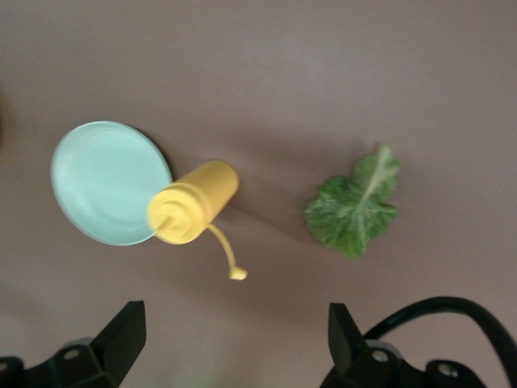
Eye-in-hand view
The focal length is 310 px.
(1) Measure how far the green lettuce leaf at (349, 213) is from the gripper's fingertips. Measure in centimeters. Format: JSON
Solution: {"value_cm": 31.9}
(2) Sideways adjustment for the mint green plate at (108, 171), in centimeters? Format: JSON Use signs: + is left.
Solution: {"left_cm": 23.0}
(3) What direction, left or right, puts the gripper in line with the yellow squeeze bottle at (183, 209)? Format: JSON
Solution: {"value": "left"}
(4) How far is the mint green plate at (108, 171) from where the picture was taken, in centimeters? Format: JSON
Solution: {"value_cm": 49.9}
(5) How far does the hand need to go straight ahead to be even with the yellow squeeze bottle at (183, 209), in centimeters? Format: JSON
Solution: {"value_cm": 15.7}
